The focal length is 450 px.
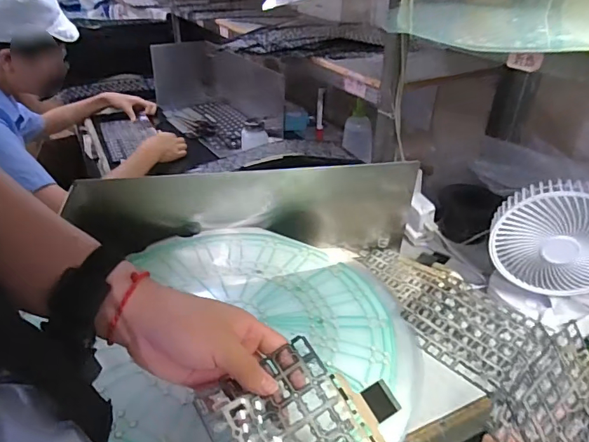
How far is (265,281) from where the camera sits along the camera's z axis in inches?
21.76

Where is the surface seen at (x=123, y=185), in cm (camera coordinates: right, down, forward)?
(-23.5, -4.8, 60.8)

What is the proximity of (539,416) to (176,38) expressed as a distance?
4.859 feet

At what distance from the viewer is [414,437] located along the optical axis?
1.598 ft

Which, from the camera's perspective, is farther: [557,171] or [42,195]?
[42,195]

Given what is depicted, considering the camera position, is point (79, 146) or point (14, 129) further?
point (79, 146)

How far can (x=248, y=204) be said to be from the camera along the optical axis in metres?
0.638

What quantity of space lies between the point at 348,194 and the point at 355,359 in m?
0.261

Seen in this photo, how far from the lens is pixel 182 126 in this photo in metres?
1.182

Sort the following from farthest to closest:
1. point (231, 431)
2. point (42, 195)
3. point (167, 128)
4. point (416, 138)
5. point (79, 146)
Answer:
point (79, 146) > point (167, 128) > point (416, 138) > point (42, 195) > point (231, 431)

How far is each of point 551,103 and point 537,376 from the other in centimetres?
48.3

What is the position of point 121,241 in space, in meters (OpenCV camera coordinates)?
(-0.241, 0.028, 0.617)

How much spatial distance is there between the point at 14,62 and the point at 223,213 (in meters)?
0.558

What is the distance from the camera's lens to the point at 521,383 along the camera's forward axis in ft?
1.338

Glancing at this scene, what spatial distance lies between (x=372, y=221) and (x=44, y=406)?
533mm

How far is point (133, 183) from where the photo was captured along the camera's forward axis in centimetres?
61.5

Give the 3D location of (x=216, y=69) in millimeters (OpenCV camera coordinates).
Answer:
(-230, -442, 1318)

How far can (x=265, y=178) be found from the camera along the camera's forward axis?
2.045ft

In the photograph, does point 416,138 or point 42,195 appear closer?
point 42,195

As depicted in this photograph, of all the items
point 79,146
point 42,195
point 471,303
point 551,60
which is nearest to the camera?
point 551,60

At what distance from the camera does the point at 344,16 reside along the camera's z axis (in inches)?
43.77

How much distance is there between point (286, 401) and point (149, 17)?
1.709 meters

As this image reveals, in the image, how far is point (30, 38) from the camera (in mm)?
830
